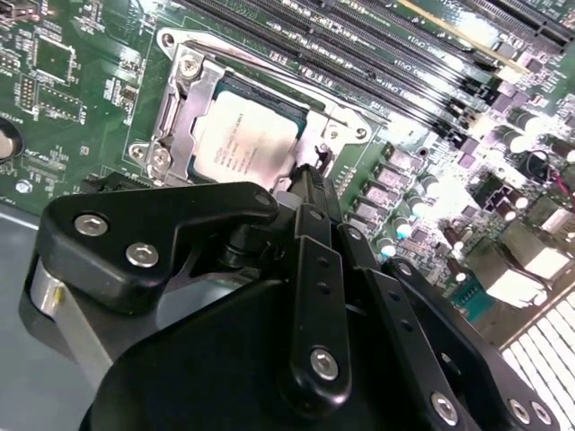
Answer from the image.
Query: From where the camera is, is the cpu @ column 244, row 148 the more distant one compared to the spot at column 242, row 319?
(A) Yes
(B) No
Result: A
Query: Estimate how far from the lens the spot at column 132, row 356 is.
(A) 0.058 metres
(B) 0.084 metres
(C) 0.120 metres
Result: A
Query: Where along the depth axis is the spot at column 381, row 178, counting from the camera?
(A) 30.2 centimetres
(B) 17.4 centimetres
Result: B
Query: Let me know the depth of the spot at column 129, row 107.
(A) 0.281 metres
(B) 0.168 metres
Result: B
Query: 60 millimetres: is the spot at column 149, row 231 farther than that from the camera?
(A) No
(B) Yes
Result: B
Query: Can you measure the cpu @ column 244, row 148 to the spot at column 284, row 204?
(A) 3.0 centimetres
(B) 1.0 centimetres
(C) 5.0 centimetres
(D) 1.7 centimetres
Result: C
